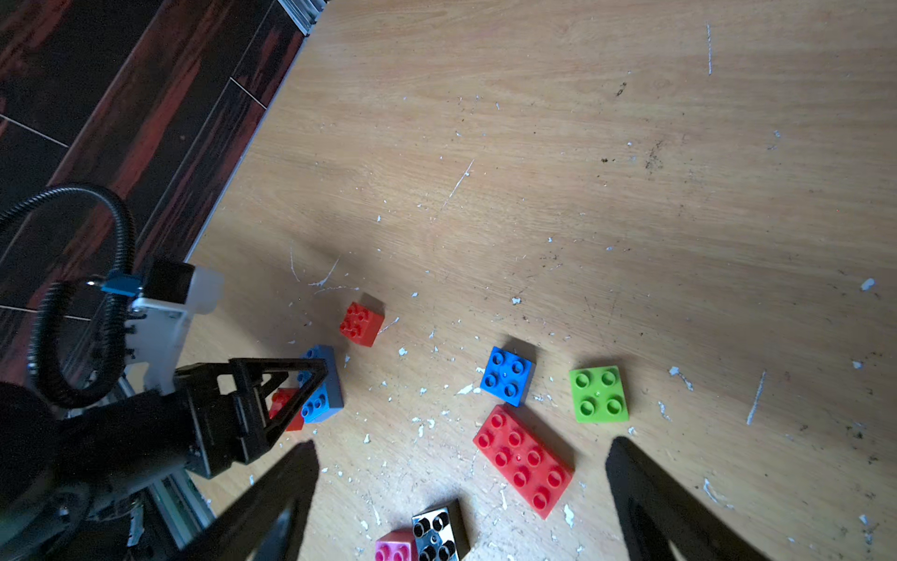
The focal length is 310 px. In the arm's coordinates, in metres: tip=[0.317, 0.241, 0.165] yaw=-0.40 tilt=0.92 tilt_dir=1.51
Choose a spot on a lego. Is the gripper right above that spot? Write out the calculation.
Lego: at (540, 476)
Going straight down, the gripper lands at: (540, 433)
Offset right in the image: about -0.001 m
Offset up in the image: about -0.023 m
Image right, in the arm's axes = (cos(yaw), sin(yaw)) = (cos(-0.40), sin(-0.40)) = (0.921, -0.389)
Image up, in the arm's axes = (-sin(yaw), cos(yaw)) = (0.389, 0.921)
Move = offset right * image right + offset up * image up = -0.001 * (0.921, -0.389) + (-0.023) * (0.389, 0.921) = (-0.010, -0.021) m
Goal = tip + move = (0.317, 0.241) + (-0.010, -0.021) = (0.307, 0.220) m
Distance to move = sqrt((-0.010)^2 + (-0.021)^2) = 0.023 m
Lined up (within 0.02 m)? 0.023 >= 0.02, so no
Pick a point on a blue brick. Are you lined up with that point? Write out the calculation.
Blue brick: at (509, 370)
Going straight down, the gripper lands at: (540, 433)
Offset right in the image: about -0.017 m
Offset up in the image: about 0.040 m
Image right, in the arm's axes = (cos(yaw), sin(yaw)) = (cos(-0.40), sin(-0.40)) = (0.921, -0.389)
Image up, in the arm's axes = (-sin(yaw), cos(yaw)) = (0.389, 0.921)
Move = offset right * image right + offset up * image up = -0.017 * (0.921, -0.389) + 0.040 * (0.389, 0.921) = (0.000, 0.043) m
Goal = tip + move = (0.317, 0.241) + (0.000, 0.043) = (0.317, 0.284) m
Distance to move = sqrt(0.000^2 + 0.043^2) = 0.043 m
Lined up (within 0.02 m)? 0.043 >= 0.02, so no
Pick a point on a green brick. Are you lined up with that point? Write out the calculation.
Green brick: at (599, 402)
Going straight down, the gripper lands at: (540, 433)
Offset right in the image: about 0.041 m
Offset up in the image: about 0.019 m
Image right, in the arm's axes = (cos(yaw), sin(yaw)) = (cos(-0.40), sin(-0.40)) = (0.921, -0.389)
Image up, in the arm's axes = (-sin(yaw), cos(yaw)) = (0.389, 0.921)
Move = offset right * image right + offset up * image up = 0.041 * (0.921, -0.389) + 0.019 * (0.389, 0.921) = (0.045, 0.002) m
Goal = tip + move = (0.317, 0.241) + (0.045, 0.002) = (0.362, 0.243) m
Distance to move = sqrt(0.045^2 + 0.002^2) = 0.045 m
Lined up (within 0.02 m)? 0.045 >= 0.02, so no
